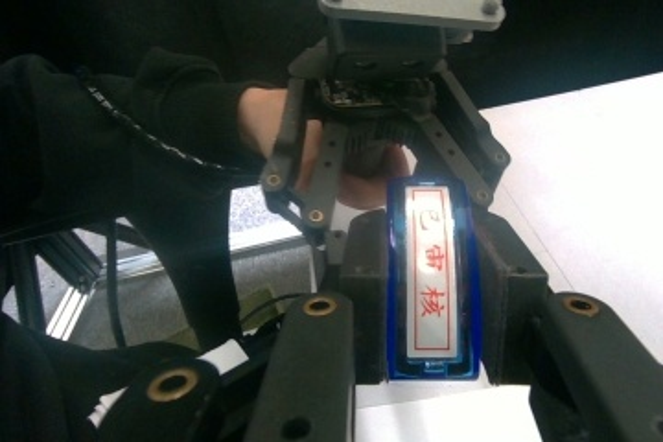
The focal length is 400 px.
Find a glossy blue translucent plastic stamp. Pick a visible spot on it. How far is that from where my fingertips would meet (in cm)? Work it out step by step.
Where the fingertips would meet: pixel (421, 243), depth ≈ 11.2 cm
Glossy blue translucent plastic stamp: pixel (431, 280), depth ≈ 8.5 cm
Ahead = object depth − fingertip depth = 8.5 − 11.2 = -2.7 cm
Right of the fingertips ≈ 0.0 cm
Down from the fingertips ≈ 0.6 cm
Total distance = √(ahead² + right² + down²) = √((-2.7)² + 0.0² + 0.6²) = 2.8 cm
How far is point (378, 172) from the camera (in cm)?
21.6
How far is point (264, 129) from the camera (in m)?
0.242
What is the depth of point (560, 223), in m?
0.356
